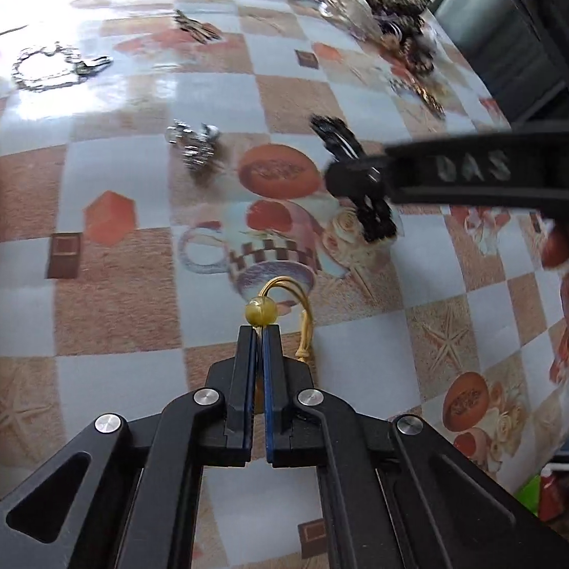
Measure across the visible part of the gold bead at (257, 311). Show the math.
True span ≈ 1.4 cm
Opposite edges: (245, 316), (276, 306)
Span in the image = √((276 - 245)² + (316 - 306)²) = 33 px
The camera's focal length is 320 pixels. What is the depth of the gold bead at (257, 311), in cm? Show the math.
Depth = focal length × true span / span in the image = 320 × 1.4 / 33 = 13.6 cm
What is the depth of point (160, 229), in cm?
16.2
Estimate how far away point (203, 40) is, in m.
0.223
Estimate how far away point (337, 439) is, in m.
0.064
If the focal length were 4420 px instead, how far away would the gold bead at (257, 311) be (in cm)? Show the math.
Depth = focal length × true span / span in the image = 4420 × 1.4 / 33 = 187.5 cm
